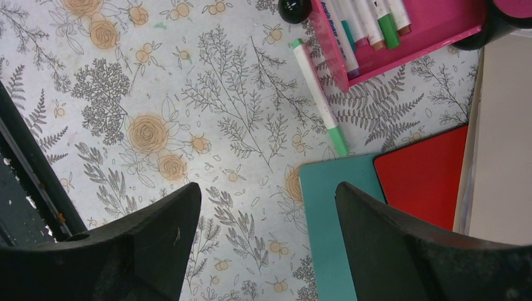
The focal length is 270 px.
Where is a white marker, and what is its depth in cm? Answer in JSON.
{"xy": [300, 48], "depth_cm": 25.7}
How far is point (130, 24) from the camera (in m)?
0.265
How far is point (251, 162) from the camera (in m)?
0.283
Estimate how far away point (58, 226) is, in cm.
29.1
